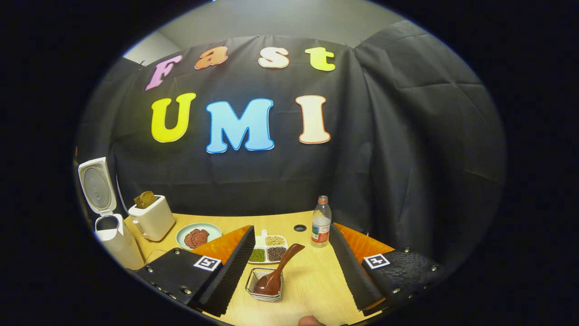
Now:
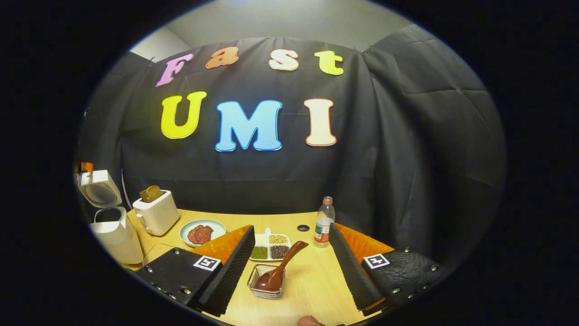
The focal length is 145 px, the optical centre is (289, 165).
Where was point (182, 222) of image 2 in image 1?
[178, 227]
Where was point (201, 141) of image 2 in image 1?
[192, 143]
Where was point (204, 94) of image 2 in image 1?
[193, 95]
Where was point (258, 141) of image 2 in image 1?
[250, 141]
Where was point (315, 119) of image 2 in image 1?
[308, 116]
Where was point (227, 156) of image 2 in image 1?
[219, 158]
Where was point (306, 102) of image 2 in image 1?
[297, 99]
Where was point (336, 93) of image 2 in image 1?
[328, 90]
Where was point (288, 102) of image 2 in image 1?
[280, 99]
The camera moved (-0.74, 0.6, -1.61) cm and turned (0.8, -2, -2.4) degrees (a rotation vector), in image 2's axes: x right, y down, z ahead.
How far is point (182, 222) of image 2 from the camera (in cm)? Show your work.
In image 1: (178, 227)
Lens distortion: too large to triangulate
Depth: about 50.2 cm
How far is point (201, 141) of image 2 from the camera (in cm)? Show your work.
In image 1: (192, 143)
Lens distortion: too large to triangulate
Depth: about 69.0 cm
